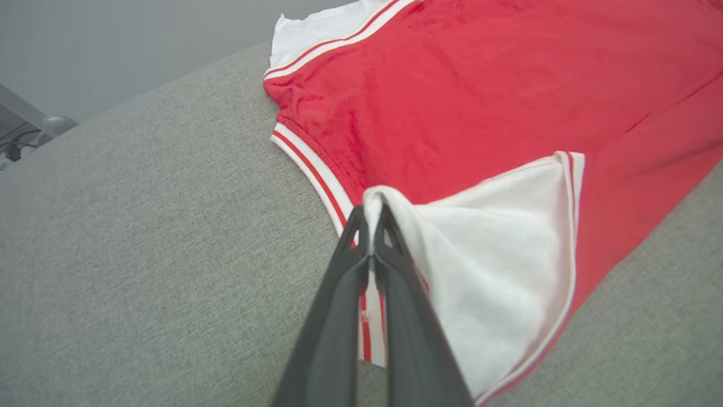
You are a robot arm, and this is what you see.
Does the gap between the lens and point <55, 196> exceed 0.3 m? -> Nope
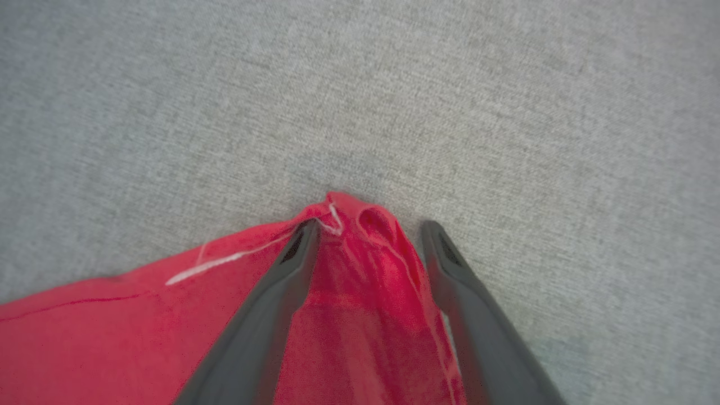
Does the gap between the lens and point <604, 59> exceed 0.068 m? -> Yep
